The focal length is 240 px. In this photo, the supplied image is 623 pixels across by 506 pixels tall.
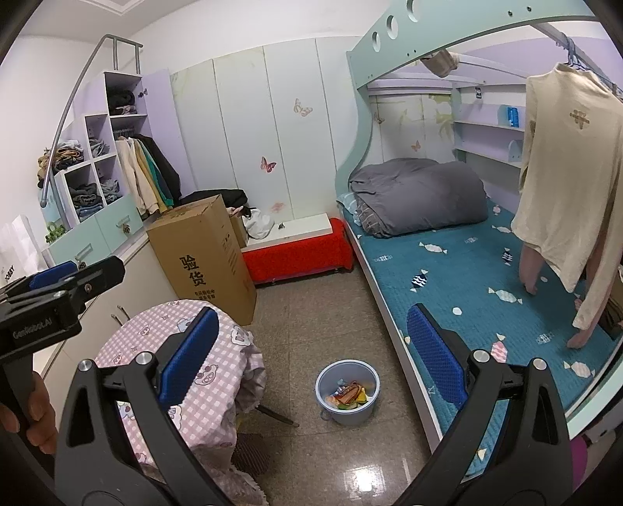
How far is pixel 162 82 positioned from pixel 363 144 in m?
1.723

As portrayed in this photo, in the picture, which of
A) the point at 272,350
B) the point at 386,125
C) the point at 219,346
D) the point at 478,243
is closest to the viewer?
the point at 219,346

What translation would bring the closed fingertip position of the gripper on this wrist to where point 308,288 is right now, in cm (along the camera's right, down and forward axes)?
(-3.4, 33.1, 167.6)

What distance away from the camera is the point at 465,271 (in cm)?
96.8

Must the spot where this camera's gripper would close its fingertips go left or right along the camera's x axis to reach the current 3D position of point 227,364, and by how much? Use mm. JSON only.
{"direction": "left", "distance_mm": 195}

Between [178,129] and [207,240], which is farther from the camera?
[178,129]

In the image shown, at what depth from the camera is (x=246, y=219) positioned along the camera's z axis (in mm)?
1752

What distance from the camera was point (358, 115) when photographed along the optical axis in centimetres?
166.7

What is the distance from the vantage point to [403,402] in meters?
0.867

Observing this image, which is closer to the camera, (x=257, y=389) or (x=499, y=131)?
(x=257, y=389)

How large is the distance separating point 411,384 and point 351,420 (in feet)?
1.056

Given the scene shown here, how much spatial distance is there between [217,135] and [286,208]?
2.741ft

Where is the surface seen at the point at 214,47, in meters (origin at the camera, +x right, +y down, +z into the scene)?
(-0.774, -1.517, 1.318)

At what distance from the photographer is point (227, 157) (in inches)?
68.48

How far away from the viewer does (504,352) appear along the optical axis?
54.6cm

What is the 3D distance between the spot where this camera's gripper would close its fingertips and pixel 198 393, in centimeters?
47.1

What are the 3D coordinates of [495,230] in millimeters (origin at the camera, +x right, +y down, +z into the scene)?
(1145, -60, 1191)

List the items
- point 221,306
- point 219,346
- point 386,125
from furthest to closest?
point 386,125 > point 221,306 > point 219,346

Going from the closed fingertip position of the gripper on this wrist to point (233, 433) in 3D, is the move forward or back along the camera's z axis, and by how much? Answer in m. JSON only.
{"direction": "forward", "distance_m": 0.231}

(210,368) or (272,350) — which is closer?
(210,368)

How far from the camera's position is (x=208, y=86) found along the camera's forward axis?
57.49 inches

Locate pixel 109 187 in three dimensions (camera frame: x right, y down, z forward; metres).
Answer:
(-1.252, -0.320, 1.056)

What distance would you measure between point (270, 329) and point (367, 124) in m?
1.655

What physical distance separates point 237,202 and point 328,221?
70.4 cm

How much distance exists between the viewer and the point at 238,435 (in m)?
0.528

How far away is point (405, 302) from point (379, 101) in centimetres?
153.0

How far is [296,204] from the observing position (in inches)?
77.27
